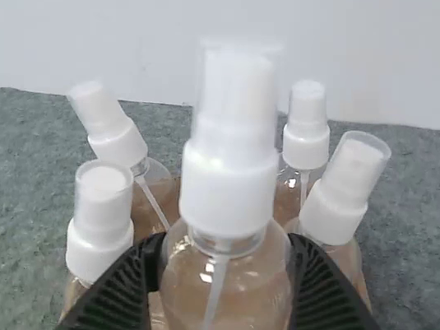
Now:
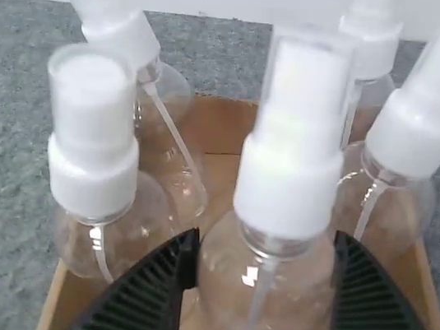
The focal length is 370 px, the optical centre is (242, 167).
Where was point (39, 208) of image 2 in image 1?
[36, 282]
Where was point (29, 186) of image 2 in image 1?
[27, 261]
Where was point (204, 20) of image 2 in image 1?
[187, 109]
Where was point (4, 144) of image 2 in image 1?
[6, 223]
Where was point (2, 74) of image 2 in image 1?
[7, 160]
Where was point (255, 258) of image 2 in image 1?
moved
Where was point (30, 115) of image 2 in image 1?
[31, 197]
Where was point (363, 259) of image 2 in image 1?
on the gripper
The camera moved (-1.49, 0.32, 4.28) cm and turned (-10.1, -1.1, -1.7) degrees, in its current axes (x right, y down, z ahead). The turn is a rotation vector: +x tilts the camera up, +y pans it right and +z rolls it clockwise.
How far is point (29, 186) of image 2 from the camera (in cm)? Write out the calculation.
In image 1: (27, 261)
Lens distortion: small
Corrected for the turn = (27, 261) rotated by (10.1, 1.1, 1.7) degrees = (40, 187)
Disparity in x = 40 − 29 = 11 px
Pixels from centre = 40 − 242 = -202 px
Depth = (focal length × move right − pixels from centre × move ahead) ÷ disparity = (370 × (-1.49) − (-202) × 4.28) ÷ 11 = (-551.3 − (-864.56)) ÷ 11 = 313.26 ÷ 11 = 28.5 cm
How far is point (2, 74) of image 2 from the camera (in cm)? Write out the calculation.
In image 1: (7, 160)
Lens distortion: small
Corrected for the turn = (7, 160) rotated by (10.1, 1.1, 1.7) degrees = (13, 87)
Disparity in y = 87 − 74 = 13 px
Pixels from centre = 87 − 167 = -80 px
Depth = (focal length × move down − pixels from centre × move ahead) ÷ disparity = (370 × 0.32 − (-80) × 4.28) ÷ 13 = (118.4 − (-342.4)) ÷ 13 = 460.8 ÷ 13 = 35.4 cm
